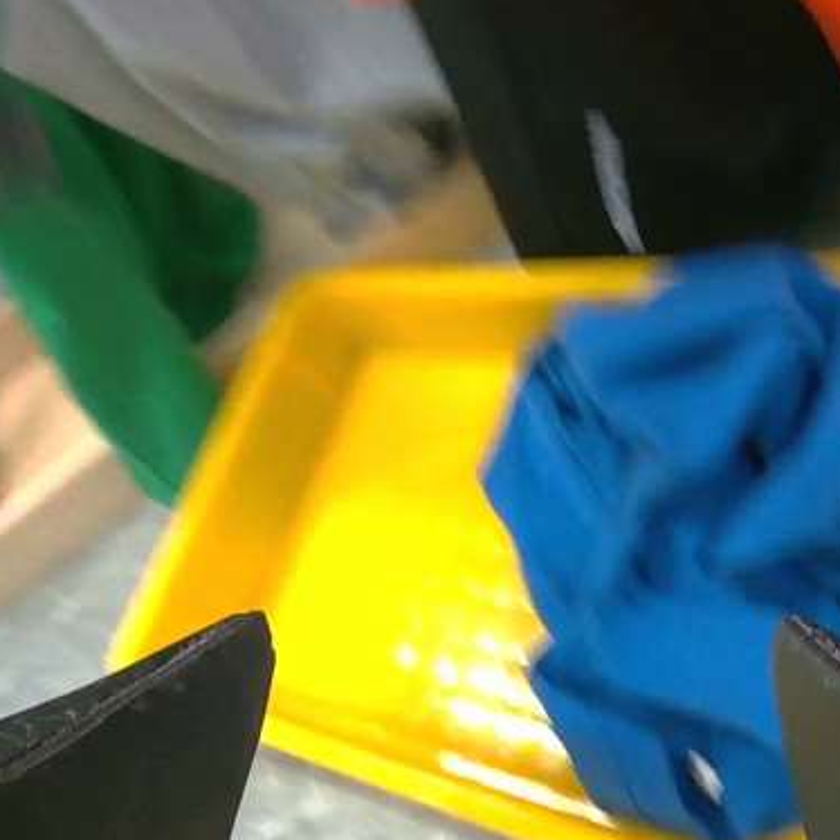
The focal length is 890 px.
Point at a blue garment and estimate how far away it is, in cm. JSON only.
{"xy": [706, 468], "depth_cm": 31.7}
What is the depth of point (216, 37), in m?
0.38
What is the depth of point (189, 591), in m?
0.46
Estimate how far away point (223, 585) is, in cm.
47.9
